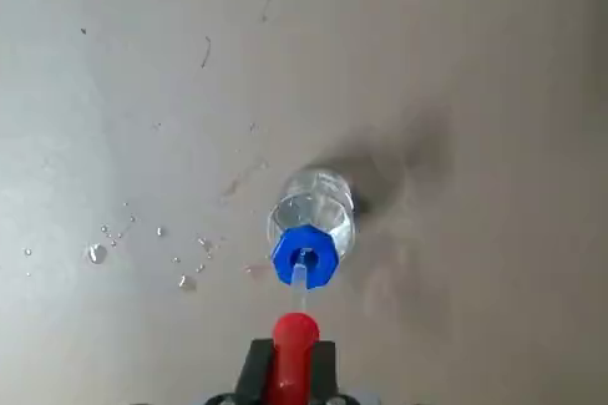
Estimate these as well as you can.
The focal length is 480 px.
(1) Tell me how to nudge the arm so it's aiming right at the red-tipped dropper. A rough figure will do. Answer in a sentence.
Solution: To point right at the red-tipped dropper, I need to shift 0 mm to the left and 7 mm up.
